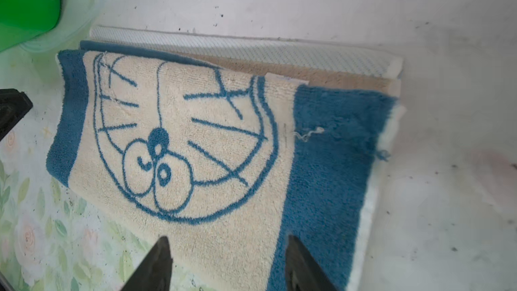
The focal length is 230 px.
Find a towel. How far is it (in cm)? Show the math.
Pixel: (226, 160)
Endpoints: (193, 271), (231, 70)
Span in the image = √((231 - 193)² + (271 - 70)²) = 205 px
True span ≈ 16.4 cm
Distance from the camera = focal length × true span / span in the image = 230 × 16.4 / 205 = 18.4 cm
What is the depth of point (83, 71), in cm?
26.8
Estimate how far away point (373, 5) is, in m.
0.15
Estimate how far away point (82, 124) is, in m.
0.28
